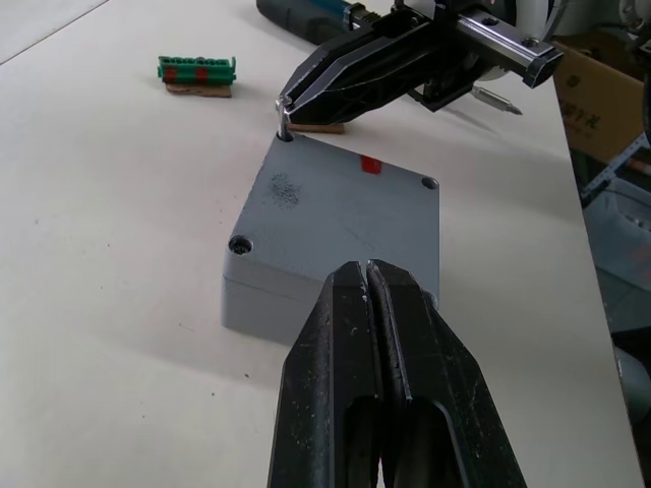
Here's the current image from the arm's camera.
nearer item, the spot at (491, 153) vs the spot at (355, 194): The spot at (355, 194).
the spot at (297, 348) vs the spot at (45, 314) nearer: The spot at (297, 348).
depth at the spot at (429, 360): 6.2 centimeters.
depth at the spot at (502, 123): 34.6 centimeters.
